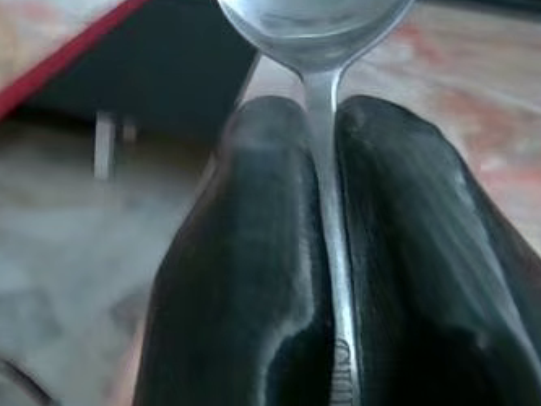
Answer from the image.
Let me know the depth of the spot at pixel (51, 7). Answer in centimetres. Number only.
60
Depth estimate for the spot at pixel (416, 137), please. Answer in centimetres. Number only.
8
Which is farther from the spot the photo was taken from, the spot at pixel (335, 86) or the spot at pixel (18, 13)?
spot at pixel (18, 13)
Give me the depth of the spot at pixel (418, 80). Answer in centimetres. Number only.
60
Tell me the distance from the viewpoint to the spot at pixel (304, 64). Answer in centimetres. Number only.
12
What depth would a depth sensor at the camera report for the spot at pixel (13, 366), in centimetres? Number only.
102
